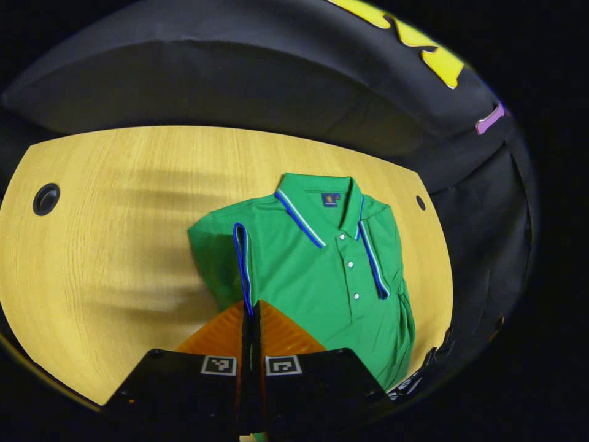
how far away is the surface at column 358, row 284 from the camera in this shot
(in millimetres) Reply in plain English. Measured from the camera, the surface at column 358, row 284 is 260 mm away.
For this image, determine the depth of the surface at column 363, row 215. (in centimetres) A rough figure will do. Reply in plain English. The depth of the surface at column 363, row 215 is 32 cm.
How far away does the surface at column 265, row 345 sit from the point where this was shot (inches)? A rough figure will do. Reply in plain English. From where the picture was taken, the surface at column 265, row 345 is about 3 in away.
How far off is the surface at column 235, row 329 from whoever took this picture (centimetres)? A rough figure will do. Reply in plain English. The camera is separated from the surface at column 235, row 329 by 10 cm.
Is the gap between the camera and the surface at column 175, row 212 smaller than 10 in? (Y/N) Y.
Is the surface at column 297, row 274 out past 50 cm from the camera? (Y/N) N.
